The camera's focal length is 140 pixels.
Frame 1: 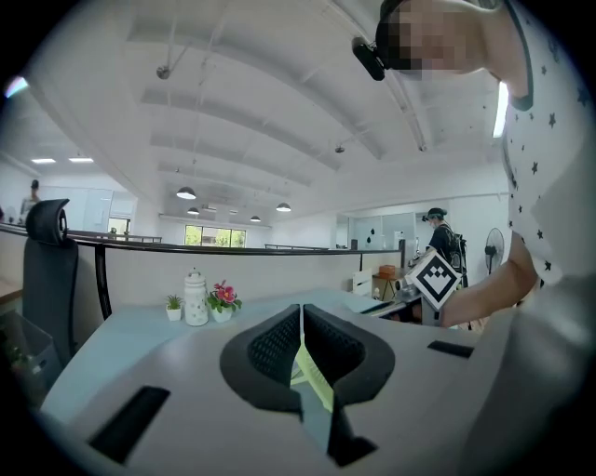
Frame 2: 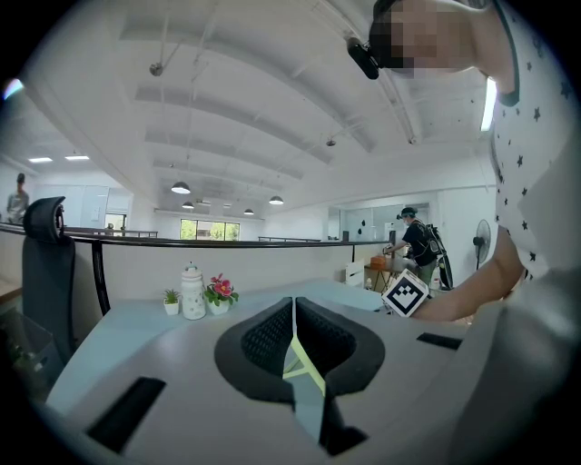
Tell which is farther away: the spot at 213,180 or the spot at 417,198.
spot at 213,180

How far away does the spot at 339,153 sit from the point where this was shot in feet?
12.6

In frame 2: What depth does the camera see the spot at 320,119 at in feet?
8.4

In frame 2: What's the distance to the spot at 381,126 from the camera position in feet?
7.7

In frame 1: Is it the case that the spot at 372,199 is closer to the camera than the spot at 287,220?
Yes.

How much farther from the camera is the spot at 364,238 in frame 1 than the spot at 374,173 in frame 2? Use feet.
6.6

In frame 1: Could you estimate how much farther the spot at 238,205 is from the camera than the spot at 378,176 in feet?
7.2

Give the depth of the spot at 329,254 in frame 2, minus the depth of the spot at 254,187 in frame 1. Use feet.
-13.6

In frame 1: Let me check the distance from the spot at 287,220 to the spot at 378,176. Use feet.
12.9

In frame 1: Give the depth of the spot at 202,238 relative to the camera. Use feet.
15.7

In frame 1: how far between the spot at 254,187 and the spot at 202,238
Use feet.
9.4

